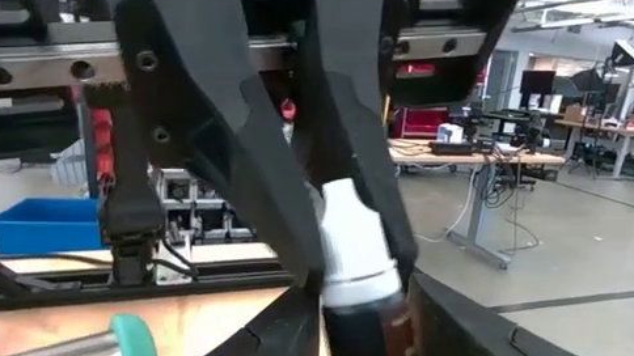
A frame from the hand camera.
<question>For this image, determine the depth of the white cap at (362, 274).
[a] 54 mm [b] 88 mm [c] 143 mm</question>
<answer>b</answer>
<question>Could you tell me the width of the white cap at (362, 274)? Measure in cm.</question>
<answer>1.3 cm</answer>
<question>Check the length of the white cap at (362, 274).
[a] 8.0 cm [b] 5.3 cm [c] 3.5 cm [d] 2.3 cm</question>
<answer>d</answer>
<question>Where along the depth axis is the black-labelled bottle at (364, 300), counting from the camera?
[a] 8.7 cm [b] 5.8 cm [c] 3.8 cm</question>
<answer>a</answer>
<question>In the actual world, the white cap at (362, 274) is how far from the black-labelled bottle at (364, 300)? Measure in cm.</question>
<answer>0.5 cm</answer>
